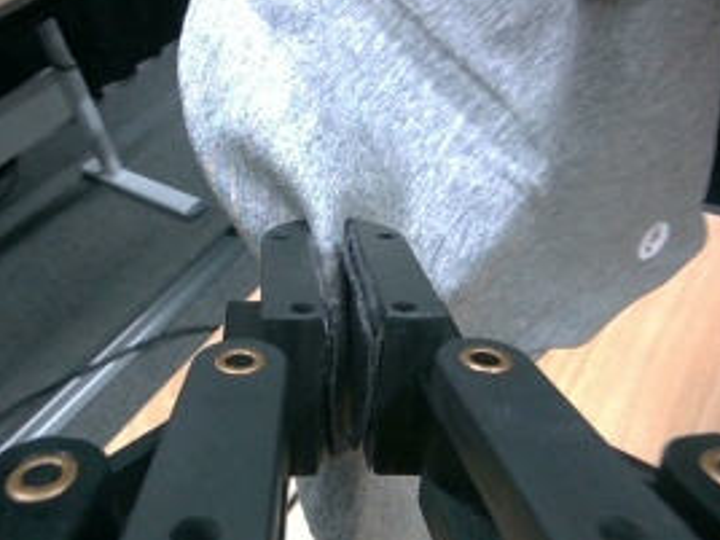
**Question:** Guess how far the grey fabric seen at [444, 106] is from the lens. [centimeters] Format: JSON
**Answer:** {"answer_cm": 15.3}

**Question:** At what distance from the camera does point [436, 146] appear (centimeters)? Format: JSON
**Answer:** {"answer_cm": 15.2}

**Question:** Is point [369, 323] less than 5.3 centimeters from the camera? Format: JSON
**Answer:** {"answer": false}

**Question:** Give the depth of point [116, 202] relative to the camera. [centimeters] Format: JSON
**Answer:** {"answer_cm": 173.9}

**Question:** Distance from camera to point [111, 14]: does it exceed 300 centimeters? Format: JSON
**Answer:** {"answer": false}

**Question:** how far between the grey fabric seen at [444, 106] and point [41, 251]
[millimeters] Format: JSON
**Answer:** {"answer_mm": 1741}

